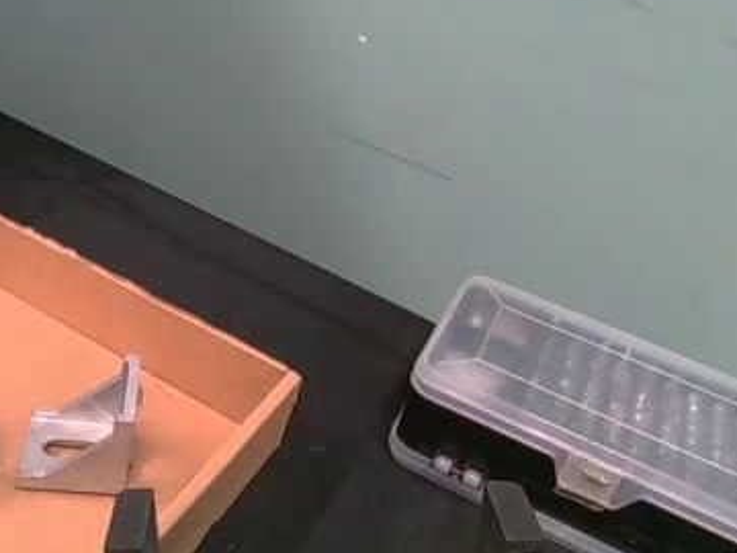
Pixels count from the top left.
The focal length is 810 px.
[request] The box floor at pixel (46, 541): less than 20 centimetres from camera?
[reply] no
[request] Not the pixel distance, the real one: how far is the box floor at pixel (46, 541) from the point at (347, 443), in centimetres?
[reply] 13.2 centimetres
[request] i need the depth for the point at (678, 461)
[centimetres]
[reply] 32.8 centimetres
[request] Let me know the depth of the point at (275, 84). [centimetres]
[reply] 72.5 centimetres
